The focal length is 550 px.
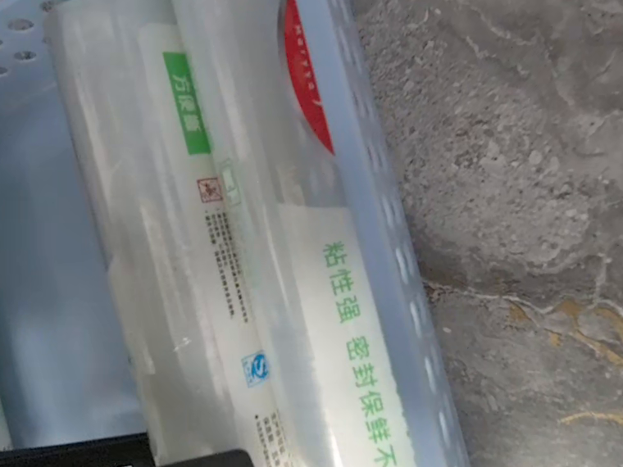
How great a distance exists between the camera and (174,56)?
0.172m

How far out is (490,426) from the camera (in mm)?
183

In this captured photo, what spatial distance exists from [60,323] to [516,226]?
0.617 ft

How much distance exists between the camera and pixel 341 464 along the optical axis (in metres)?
0.151

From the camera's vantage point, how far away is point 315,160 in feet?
0.511

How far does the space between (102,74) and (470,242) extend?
0.418 feet

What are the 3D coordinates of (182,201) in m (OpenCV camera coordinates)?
(-0.039, -0.009, 0.166)

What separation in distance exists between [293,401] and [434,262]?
0.216 ft

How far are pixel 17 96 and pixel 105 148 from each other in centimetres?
8.8

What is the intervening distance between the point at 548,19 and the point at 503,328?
0.092 meters

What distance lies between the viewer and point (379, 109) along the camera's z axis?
0.628 ft

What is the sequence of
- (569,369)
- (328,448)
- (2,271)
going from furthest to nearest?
(2,271) > (569,369) > (328,448)

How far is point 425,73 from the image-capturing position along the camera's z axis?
187 mm

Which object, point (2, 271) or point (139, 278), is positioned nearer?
point (139, 278)

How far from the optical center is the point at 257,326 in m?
0.165

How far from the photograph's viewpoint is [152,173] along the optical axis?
167mm

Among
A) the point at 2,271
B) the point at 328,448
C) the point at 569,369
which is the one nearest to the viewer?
the point at 328,448

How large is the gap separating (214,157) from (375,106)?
0.190ft

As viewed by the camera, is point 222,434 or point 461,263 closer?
point 222,434

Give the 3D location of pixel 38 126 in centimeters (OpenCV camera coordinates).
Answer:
(-11.7, -4.2, 23.6)

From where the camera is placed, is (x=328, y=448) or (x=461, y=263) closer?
(x=328, y=448)

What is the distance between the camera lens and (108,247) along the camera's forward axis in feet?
0.571

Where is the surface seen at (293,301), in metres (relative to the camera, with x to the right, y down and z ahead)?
(-0.005, 0.018, 0.153)
